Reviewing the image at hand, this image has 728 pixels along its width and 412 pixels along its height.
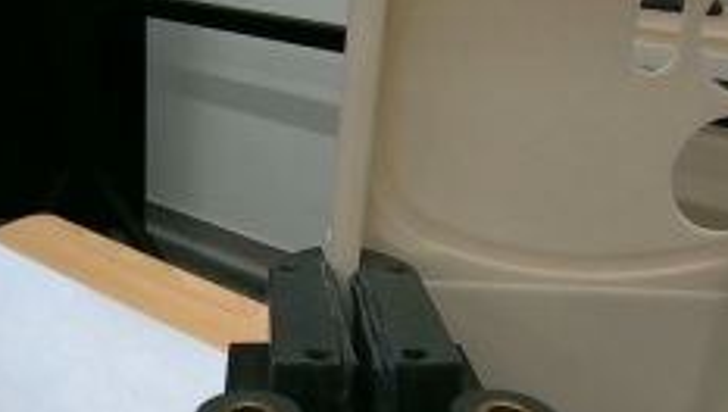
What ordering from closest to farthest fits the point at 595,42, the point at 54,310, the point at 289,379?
the point at 289,379
the point at 595,42
the point at 54,310

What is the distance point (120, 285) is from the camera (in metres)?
0.576

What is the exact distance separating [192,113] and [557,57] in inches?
67.61

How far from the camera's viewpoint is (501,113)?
0.485 ft

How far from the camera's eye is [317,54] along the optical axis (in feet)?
5.059

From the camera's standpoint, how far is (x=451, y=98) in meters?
0.146

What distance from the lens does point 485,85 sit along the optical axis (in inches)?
5.74

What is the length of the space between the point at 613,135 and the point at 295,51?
57.99 inches

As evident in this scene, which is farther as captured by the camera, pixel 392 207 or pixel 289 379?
pixel 392 207

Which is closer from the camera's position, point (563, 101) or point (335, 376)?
point (335, 376)

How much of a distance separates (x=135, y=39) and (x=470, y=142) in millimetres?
1451

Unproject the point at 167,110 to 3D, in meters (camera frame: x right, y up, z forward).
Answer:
(-0.536, 0.258, 1.819)

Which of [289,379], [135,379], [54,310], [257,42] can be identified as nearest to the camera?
[289,379]

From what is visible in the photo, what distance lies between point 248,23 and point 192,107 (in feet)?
1.874

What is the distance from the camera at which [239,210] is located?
1806 millimetres

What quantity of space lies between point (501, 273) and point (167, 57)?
1741 mm

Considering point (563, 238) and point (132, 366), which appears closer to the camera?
point (563, 238)

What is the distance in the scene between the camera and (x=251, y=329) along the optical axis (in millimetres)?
538

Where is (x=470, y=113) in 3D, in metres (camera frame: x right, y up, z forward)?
(0.021, 0.019, 0.147)

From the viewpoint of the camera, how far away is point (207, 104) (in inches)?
68.58

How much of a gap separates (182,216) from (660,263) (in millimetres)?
1852

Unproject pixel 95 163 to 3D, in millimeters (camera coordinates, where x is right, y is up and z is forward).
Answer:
(-633, 101, 1550)

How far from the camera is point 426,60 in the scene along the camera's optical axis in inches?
5.59
